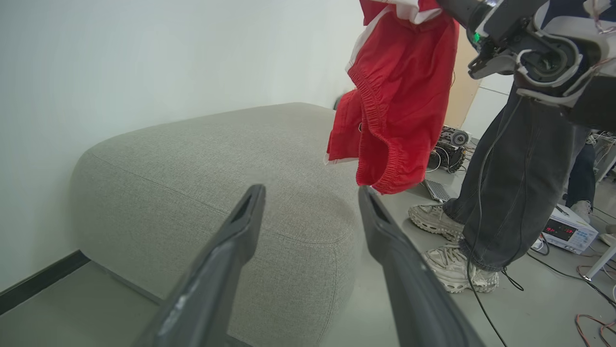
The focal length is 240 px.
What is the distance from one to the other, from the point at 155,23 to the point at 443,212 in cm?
112.4

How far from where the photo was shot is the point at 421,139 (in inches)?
11.19

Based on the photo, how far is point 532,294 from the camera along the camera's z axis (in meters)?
0.780

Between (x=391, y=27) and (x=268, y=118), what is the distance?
0.497 m

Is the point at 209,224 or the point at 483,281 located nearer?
the point at 209,224

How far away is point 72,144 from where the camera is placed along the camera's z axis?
42.1 cm

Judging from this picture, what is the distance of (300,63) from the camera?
3.735ft

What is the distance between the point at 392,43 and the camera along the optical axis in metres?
0.262

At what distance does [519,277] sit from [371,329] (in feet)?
2.319

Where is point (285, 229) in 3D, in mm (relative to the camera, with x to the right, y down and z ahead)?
(-34, 66, 330)

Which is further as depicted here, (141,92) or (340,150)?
(141,92)

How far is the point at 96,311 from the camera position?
43.9 cm

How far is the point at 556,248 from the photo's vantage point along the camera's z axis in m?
1.097

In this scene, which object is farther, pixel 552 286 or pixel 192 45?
pixel 552 286

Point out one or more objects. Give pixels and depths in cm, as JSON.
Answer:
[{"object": "seat", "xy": [192, 158], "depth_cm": 40.0}, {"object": "red digit display", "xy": [560, 230], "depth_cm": 107.2}]

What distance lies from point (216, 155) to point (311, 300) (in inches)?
11.43

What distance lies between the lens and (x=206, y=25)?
59.1 cm

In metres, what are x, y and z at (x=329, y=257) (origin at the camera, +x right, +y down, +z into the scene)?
(0.028, 0.104, 0.327)
